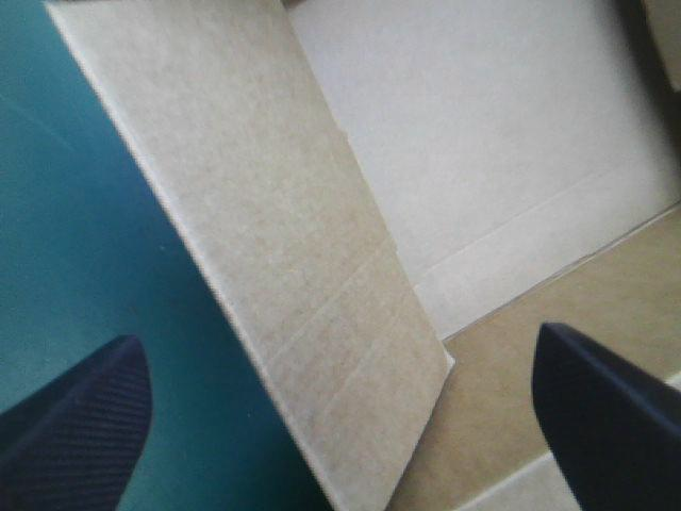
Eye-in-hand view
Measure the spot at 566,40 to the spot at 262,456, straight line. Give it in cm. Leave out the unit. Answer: 26
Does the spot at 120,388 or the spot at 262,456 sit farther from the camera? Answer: spot at 262,456
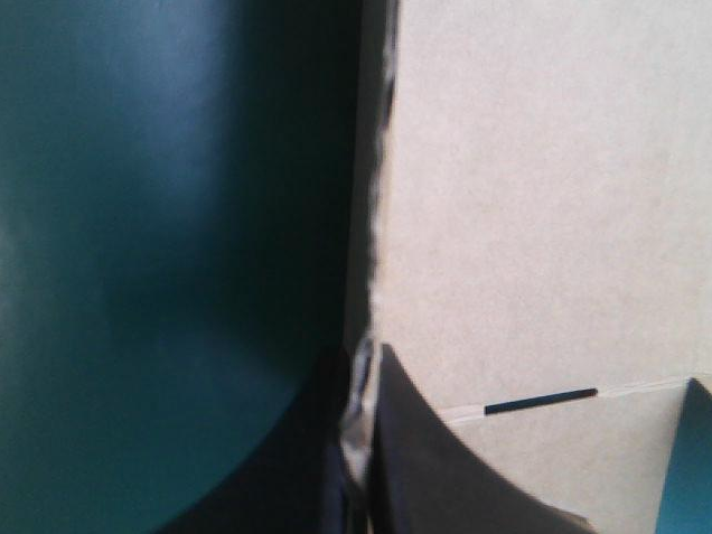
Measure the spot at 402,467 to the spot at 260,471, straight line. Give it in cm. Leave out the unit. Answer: 2
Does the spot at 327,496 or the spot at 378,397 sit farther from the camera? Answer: spot at 378,397
